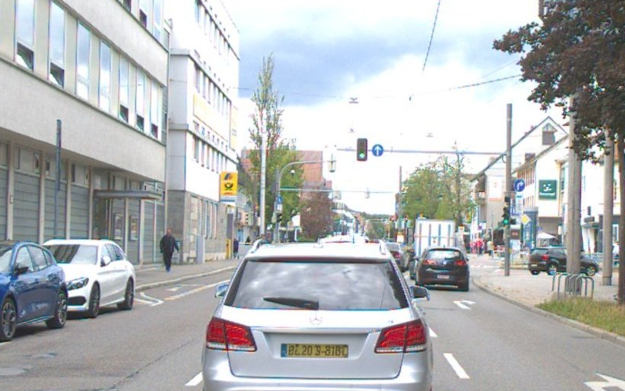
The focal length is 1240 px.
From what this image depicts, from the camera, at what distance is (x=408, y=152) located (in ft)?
192

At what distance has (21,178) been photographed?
35390mm

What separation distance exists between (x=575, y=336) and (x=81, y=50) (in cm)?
2222

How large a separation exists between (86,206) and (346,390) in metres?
35.9

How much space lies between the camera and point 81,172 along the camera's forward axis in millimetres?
43003

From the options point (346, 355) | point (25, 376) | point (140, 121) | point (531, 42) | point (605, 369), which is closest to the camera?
point (346, 355)

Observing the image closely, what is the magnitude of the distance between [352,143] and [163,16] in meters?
11.8

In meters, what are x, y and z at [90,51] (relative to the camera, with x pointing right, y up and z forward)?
(-7.16, 4.42, 40.45)

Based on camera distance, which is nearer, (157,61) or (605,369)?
(605,369)

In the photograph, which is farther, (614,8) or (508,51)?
(508,51)

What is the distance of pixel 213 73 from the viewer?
237 feet

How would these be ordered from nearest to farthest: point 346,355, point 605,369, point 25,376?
point 346,355 < point 25,376 < point 605,369

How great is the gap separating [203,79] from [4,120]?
37018 millimetres

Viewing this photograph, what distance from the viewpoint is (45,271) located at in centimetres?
2049

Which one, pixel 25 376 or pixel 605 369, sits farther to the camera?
pixel 605 369

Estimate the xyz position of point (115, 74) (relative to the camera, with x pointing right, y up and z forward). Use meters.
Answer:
(-6.97, 4.09, 44.45)

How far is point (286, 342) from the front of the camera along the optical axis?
8785 millimetres

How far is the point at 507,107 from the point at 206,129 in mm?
18400

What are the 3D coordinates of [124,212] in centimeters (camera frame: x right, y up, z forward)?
(-761, -64, 5052)

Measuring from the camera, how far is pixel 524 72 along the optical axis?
3006cm

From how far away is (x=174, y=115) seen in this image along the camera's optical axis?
61924 millimetres

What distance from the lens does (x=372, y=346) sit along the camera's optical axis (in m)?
8.79

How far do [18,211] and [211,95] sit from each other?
120 feet
